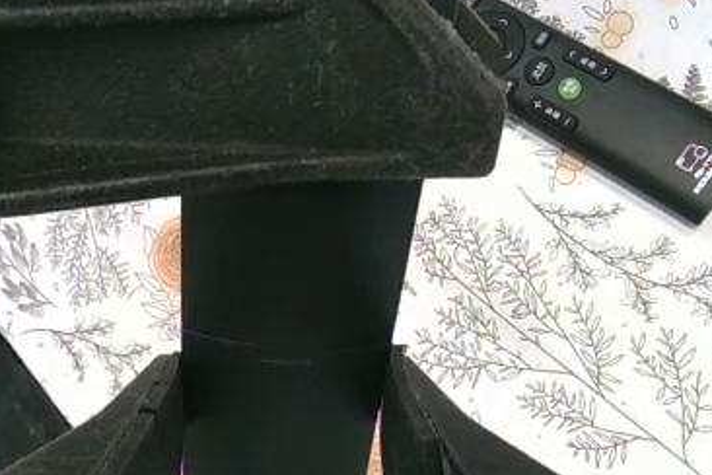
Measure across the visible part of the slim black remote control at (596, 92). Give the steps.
True size ≈ 3.9 cm
Edges: (567, 149), (613, 61)
Size in the image = √((613 - 567)² + (149 - 61)²) = 99 px
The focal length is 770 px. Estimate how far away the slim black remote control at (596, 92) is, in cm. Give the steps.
Distance from the camera = focal length × true size / size in the image = 770 × 3.9 / 99 = 30.3 cm
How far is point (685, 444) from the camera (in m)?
0.296
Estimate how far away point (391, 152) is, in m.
0.106
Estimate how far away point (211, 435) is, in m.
0.144
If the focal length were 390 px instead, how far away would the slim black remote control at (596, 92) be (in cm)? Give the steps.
Distance from the camera = focal length × true size / size in the image = 390 × 3.9 / 99 = 15.4 cm
